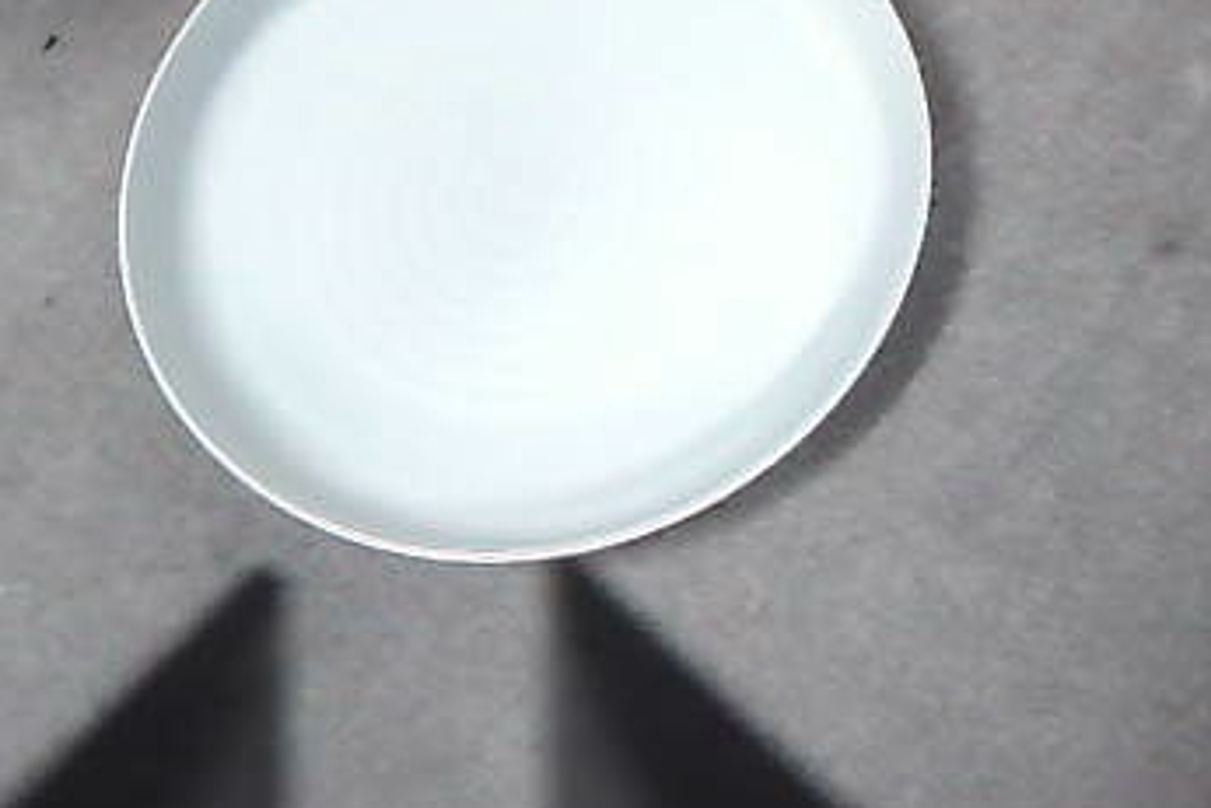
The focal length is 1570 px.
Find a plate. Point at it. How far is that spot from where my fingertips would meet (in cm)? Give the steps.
Where the fingertips would meet: at (422, 615), depth ≈ 12.3 cm
Plate: at (533, 155), depth ≈ 37.4 cm
Forward = object depth - fingertip depth = 37.4 - 12.3 = 25.1 cm
Right of the fingertips ≈ 2.9 cm
Down from the fingertips ≈ -4.9 cm
Straight-line distance = sqrt(forward^2 + right^2 + down^2) = sqrt(25.1^2 + 2.9^2 + (-4.9)^2) = 25.7 cm
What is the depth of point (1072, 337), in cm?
33.0
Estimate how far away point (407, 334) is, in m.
0.363
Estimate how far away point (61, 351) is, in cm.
38.7
